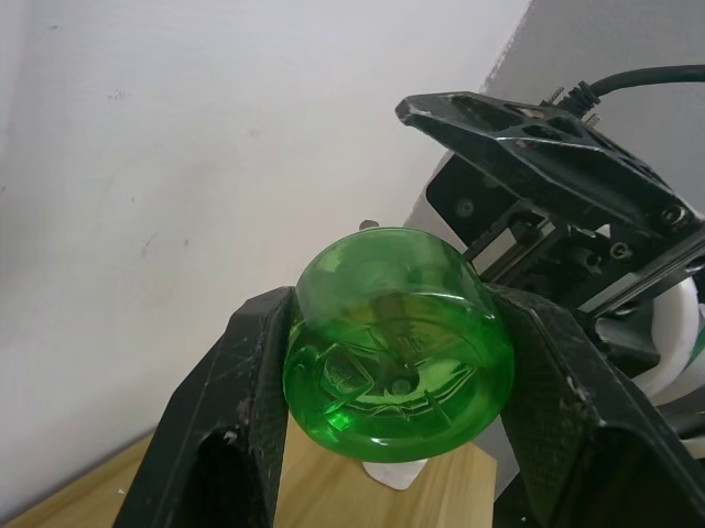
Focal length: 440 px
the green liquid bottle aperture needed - 4.1 centimetres
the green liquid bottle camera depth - 7.8 centimetres
